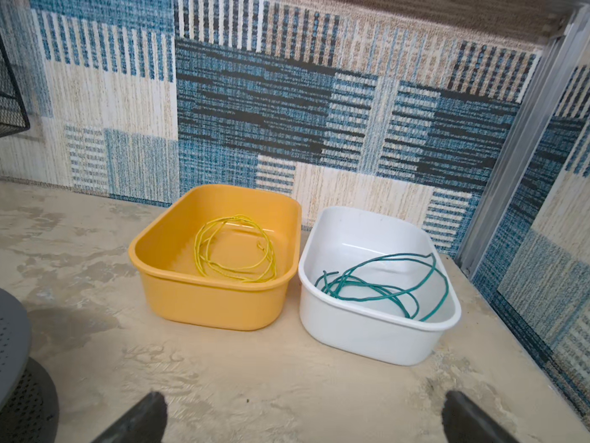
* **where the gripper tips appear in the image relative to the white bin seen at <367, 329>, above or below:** below
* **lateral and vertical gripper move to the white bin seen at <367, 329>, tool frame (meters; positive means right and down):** 0.06, 0.09
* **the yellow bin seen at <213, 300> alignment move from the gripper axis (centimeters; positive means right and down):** -8, 7
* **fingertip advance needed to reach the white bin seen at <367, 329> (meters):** 0.14
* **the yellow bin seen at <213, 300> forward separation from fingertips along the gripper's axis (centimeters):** 15
